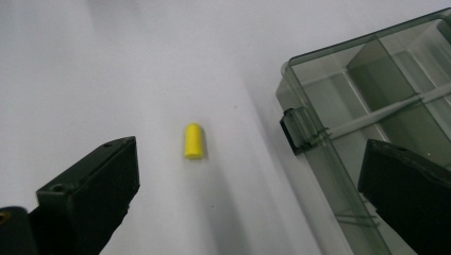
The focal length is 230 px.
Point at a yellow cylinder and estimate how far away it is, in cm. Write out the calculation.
Position in the image: (194, 140)
Edge pixels: (194, 123), (194, 158)
Apparent size = 158 - 123 = 35 px
Real size ~ 2.4 cm
Depth = focal length * real size / apparent size = 230 * 2.4 / 35 = 15.8 cm
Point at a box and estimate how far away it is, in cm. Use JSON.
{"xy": [313, 90], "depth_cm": 17.9}
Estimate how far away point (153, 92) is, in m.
0.179
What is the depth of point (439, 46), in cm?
17.7
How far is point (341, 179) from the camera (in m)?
0.121
